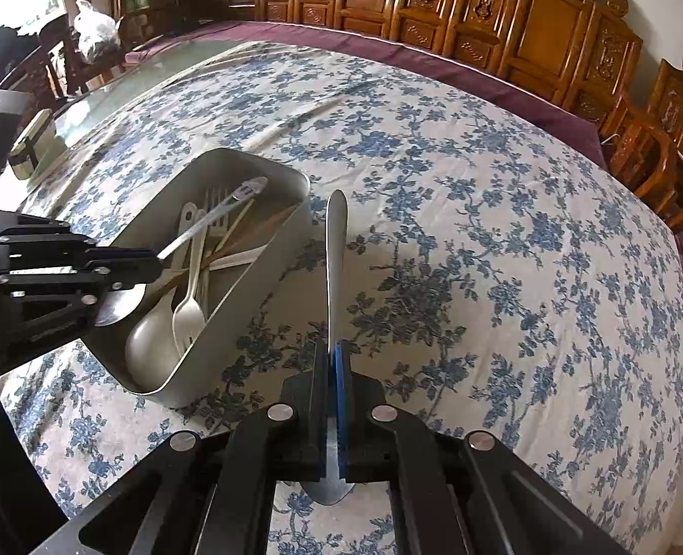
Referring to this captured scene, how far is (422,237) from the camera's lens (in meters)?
0.283

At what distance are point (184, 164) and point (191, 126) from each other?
0.095m

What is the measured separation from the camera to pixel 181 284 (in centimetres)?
23.4

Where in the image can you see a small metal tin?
(32,147)

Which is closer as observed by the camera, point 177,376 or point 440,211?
point 177,376

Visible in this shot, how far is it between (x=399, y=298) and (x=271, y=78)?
0.452 meters

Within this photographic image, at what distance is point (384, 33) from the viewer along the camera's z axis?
0.951 metres

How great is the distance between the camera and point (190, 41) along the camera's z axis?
65.1 cm

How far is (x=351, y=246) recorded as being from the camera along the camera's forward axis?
0.899 feet

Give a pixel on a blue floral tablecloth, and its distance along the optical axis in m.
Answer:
(484, 238), 0.289 m

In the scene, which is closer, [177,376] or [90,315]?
[90,315]

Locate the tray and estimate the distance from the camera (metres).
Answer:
(242, 329), 0.222 metres

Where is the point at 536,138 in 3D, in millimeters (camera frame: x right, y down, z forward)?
(335, -236, 416)

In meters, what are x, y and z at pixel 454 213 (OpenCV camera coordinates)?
(0.117, -0.066, 0.304)

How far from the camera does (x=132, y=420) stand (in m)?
0.181

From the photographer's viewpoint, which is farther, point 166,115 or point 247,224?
point 166,115

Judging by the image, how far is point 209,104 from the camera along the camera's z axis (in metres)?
0.407

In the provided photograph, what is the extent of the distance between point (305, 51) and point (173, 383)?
658 mm

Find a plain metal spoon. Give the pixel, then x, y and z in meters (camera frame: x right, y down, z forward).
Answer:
(335,258), at (-0.003, -0.009, 0.147)

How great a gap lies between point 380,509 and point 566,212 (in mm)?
393

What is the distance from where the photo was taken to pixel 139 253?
17.0 cm
